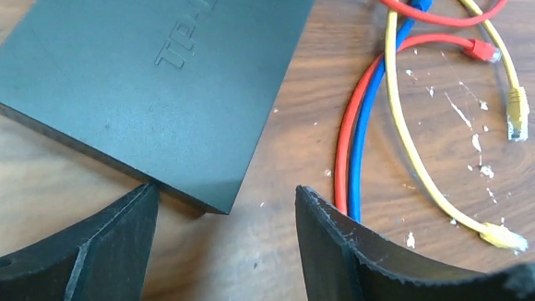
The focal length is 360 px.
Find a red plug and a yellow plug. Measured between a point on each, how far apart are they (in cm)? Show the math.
Red plug: pixel (482, 51), depth ≈ 28.5 cm
Yellow plug: pixel (517, 106), depth ≈ 29.1 cm
Offset in the image plane ≈ 5.5 cm
Depth offset = 29.1 − 28.5 = 0.6 cm
Distance = √(offset in the image plane² + depth offset²) = √(5.5² + 0.6²) = 5.5 cm
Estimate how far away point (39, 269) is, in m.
0.07
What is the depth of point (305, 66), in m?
0.21
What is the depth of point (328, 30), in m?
0.22
